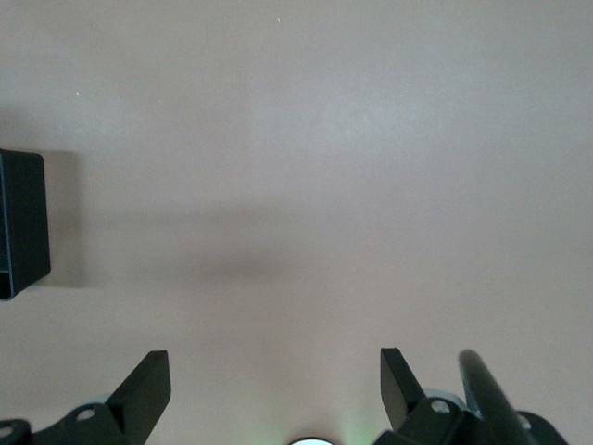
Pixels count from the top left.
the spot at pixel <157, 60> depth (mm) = 594
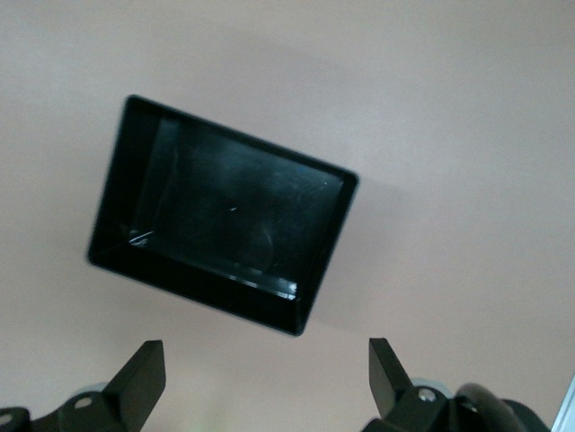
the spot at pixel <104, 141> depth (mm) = 556
